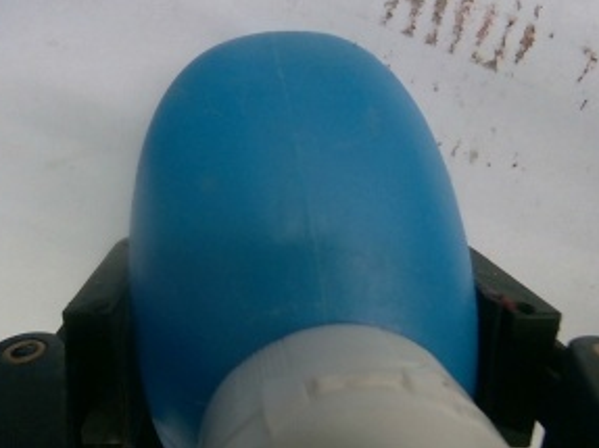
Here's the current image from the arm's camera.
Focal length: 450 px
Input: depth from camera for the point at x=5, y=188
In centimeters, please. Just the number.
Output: 19.8
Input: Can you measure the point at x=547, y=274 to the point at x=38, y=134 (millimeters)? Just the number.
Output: 293
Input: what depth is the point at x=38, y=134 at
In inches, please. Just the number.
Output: 7.7
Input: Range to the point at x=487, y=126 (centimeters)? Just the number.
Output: 25.5
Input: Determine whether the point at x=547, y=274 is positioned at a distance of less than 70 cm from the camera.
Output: yes
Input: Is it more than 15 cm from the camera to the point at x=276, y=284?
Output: no
